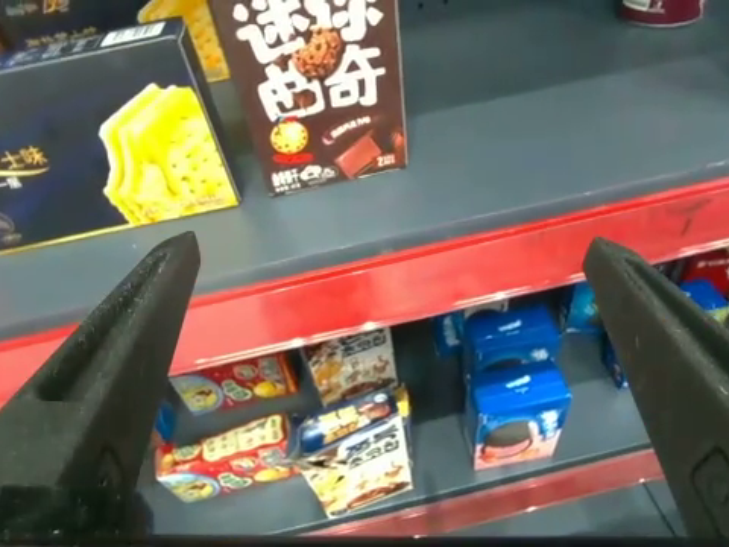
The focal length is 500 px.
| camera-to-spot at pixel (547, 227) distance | 28.3 centimetres. |
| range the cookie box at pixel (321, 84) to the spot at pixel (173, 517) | 51.0 centimetres. |
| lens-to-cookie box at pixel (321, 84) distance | 27.0 centimetres. |
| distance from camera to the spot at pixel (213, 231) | 29.5 centimetres. |
